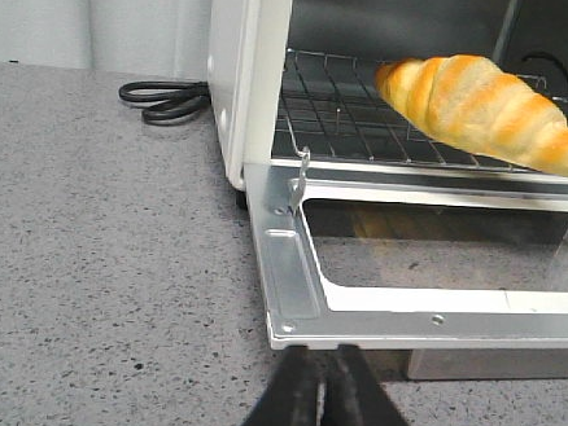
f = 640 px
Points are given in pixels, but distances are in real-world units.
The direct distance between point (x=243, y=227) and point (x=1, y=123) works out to 22.3 centimeters.
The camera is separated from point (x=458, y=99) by 38.2 centimeters.
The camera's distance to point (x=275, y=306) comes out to 29.7 centimeters.
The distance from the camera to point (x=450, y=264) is 41.5 centimeters.
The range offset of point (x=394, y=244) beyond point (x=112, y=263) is 5.6 centimeters.
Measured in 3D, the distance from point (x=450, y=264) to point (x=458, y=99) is 10.9 centimeters.
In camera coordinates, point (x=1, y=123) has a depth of 51.1 centimeters.
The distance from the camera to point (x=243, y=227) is 42.4 centimeters.
